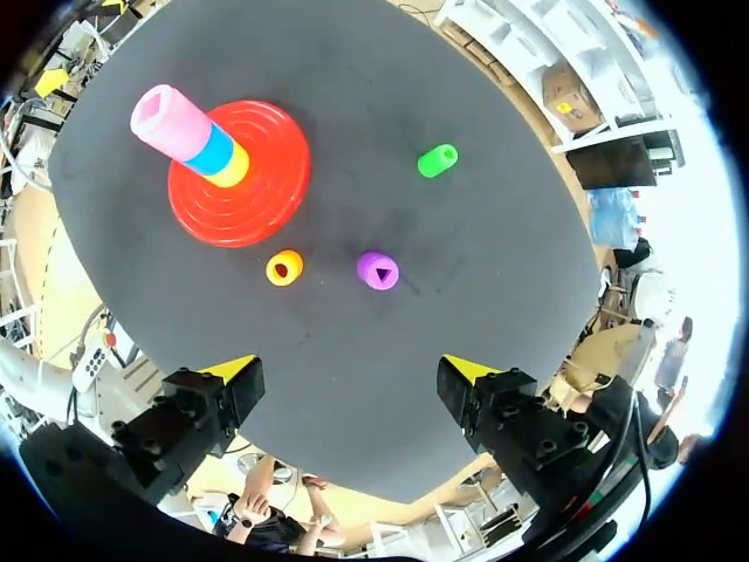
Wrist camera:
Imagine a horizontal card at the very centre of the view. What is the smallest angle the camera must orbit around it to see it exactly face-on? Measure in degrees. Roughly 15 deg.
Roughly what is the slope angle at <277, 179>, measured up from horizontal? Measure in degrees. Roughly 4 deg.
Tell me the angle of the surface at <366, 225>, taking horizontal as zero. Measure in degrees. Roughly 0 deg.
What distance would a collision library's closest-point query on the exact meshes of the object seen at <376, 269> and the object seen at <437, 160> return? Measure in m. Roughly 0.11 m.
